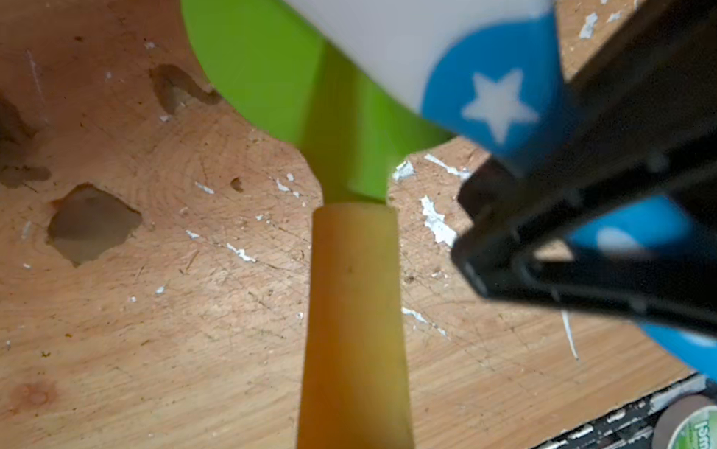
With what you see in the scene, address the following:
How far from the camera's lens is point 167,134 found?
0.169m

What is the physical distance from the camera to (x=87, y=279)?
0.175 metres

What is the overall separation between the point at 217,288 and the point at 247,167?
0.149 feet

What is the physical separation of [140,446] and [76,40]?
145 millimetres

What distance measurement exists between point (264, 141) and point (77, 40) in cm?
6.7

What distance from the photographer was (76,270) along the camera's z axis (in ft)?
0.570

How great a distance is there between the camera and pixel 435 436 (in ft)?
0.782

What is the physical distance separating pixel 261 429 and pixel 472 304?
104 millimetres

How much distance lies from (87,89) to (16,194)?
41mm

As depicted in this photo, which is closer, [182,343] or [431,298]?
[182,343]

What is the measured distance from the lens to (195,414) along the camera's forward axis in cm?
20.2

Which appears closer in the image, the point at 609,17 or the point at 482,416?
the point at 609,17

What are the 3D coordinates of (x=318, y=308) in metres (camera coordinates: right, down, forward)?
(-0.007, 0.014, 0.088)

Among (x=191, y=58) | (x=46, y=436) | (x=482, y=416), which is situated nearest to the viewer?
(x=191, y=58)

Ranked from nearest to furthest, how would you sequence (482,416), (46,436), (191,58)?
(191,58)
(46,436)
(482,416)

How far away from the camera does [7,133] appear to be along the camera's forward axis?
0.511 feet

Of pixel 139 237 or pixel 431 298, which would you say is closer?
pixel 139 237

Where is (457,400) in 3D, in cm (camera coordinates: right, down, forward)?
(4.6, 7.7, 23.6)

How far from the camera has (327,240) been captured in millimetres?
91

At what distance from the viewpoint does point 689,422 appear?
275 millimetres

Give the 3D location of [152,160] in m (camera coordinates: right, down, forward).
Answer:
(-0.072, -0.021, 0.170)

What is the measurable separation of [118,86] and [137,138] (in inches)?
0.67

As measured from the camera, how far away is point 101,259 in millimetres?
175
